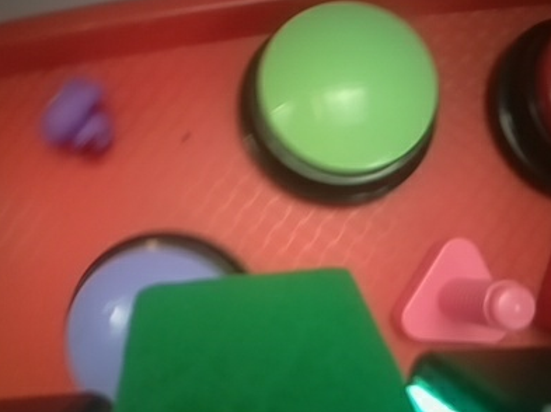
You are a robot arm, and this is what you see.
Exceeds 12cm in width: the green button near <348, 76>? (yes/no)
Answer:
No
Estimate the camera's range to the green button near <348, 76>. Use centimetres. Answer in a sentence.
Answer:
The camera is 18.1cm from the green button near <348, 76>.
